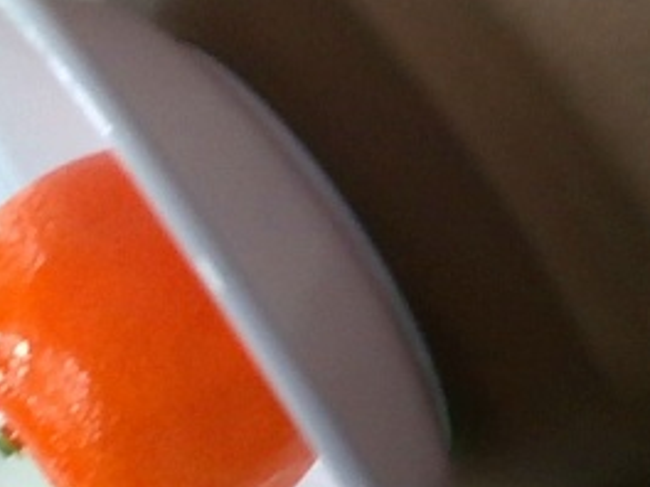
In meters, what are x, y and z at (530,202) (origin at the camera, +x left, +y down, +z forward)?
(-0.024, -0.005, 0.109)

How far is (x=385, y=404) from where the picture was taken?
0.377 ft

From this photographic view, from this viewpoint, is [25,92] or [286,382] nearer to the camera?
[286,382]

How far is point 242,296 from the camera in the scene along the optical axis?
90mm

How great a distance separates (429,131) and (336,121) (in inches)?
1.01

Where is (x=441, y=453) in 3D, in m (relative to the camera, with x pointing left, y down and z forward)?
(-0.017, 0.031, 0.140)

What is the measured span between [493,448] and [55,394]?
0.237 feet

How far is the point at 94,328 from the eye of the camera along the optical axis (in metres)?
0.154

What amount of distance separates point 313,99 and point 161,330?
0.142ft

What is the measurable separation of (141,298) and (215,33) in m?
0.048

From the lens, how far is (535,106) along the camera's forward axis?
3.88 inches

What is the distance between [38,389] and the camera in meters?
0.158

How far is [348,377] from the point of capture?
110mm

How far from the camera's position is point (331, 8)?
12.5 centimetres

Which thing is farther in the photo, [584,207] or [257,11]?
[257,11]

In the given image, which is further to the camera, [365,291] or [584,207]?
[365,291]

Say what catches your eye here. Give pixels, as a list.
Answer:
- plate (240, 239)

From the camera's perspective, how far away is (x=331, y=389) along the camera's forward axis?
0.339 ft
